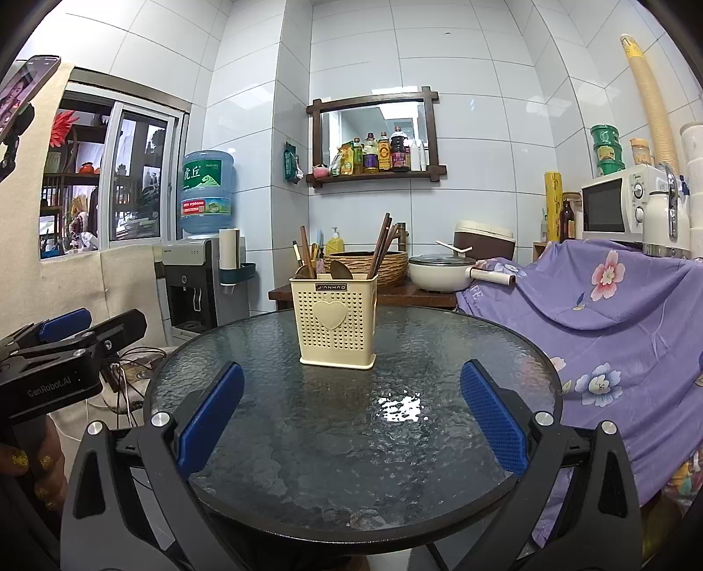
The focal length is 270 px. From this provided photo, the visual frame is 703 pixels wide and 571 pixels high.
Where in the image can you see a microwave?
(624, 207)

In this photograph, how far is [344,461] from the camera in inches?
9.30

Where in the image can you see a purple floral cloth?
[615, 308]

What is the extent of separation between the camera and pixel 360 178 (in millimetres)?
1391

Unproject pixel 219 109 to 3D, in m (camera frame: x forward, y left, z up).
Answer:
(1.172, 0.754, 0.994)

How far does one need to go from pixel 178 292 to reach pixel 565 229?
5.861 feet

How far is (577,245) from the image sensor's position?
0.77 metres

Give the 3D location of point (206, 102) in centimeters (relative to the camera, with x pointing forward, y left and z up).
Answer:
(118.3, 86.8, 108.4)

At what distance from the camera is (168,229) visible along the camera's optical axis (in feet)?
3.71

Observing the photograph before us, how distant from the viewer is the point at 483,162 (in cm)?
123.2

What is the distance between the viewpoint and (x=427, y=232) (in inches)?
54.57

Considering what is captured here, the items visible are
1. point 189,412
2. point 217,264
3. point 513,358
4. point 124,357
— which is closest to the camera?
point 189,412

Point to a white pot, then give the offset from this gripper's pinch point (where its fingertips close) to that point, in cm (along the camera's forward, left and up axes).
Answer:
(442, 272), offset (83.3, -33.6, 7.5)

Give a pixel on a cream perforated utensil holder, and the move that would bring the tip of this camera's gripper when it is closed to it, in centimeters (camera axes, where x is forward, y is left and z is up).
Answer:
(336, 321), offset (31.2, 2.5, -2.6)

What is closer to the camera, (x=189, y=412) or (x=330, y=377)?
(x=189, y=412)

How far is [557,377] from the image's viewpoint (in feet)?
1.09

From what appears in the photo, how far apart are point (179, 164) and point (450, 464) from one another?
62.02 inches

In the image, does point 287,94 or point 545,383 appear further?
point 287,94

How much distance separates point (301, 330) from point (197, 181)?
3.105ft

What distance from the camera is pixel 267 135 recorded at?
111.8cm

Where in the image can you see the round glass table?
(352,461)

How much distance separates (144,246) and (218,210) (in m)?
0.41
